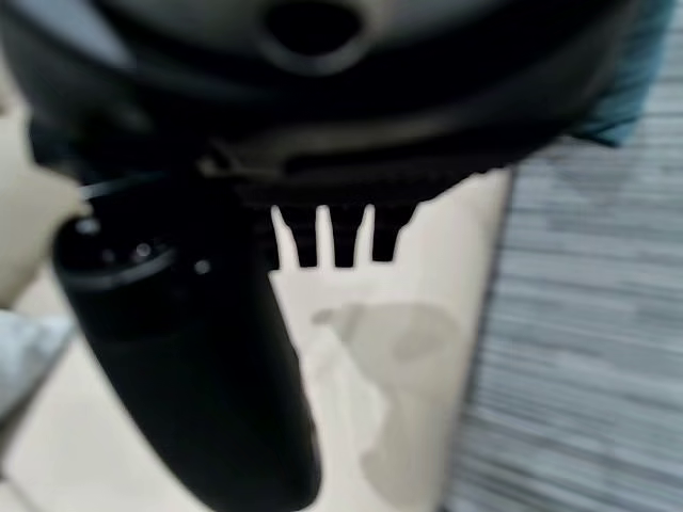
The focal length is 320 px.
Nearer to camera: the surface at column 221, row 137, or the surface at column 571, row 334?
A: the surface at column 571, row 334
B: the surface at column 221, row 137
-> B: the surface at column 221, row 137
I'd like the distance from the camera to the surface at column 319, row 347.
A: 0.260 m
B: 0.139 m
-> A: 0.260 m
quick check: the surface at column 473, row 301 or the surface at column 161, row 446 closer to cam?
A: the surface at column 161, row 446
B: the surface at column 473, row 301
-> A: the surface at column 161, row 446
